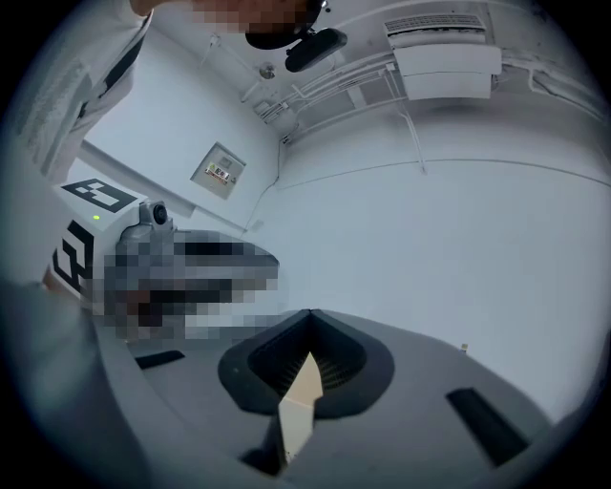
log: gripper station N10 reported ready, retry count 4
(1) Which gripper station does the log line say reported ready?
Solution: The log line says station N10 reported ready.
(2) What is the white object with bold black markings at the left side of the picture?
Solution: It is a white block-shaped piece with black square marker patterns on its faces.
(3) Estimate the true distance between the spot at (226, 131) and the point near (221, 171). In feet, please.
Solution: Roughly 1.8 ft in a straight line.
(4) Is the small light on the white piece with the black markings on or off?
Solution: The small light is on, glowing yellow-green.
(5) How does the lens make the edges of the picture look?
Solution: Curved by a fisheye lens, with dark corners.
